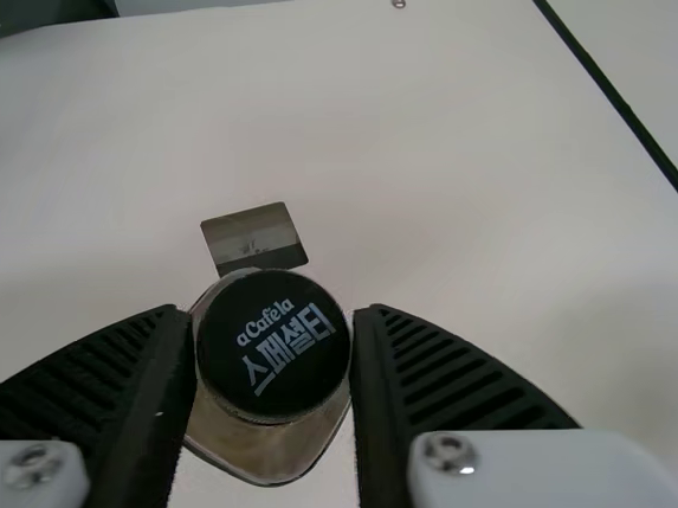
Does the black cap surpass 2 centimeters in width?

Yes

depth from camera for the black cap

11.3 centimeters

